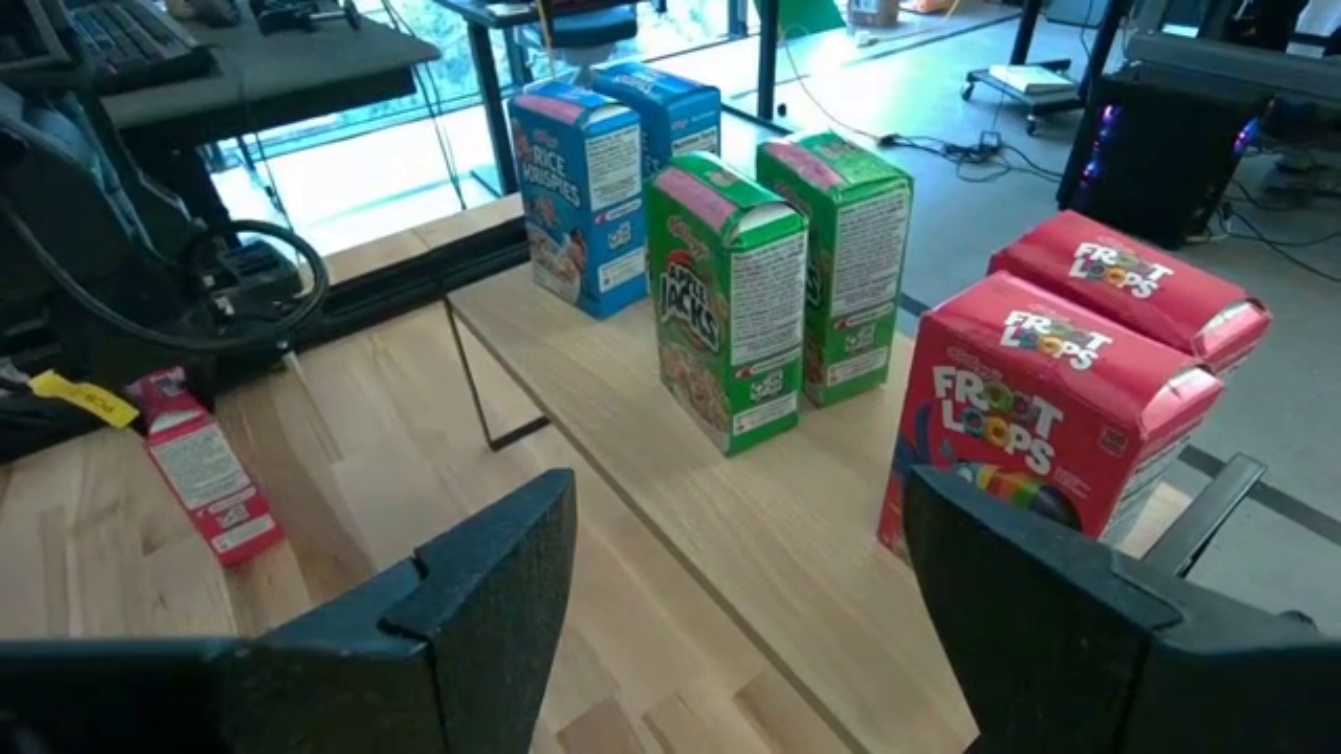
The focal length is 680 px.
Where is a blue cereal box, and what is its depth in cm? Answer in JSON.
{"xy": [575, 128], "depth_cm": 35.6}
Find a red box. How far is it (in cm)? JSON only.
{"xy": [1054, 405], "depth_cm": 19.4}
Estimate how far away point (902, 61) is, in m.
3.980
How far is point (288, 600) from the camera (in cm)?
45.0
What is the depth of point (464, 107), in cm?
337.8
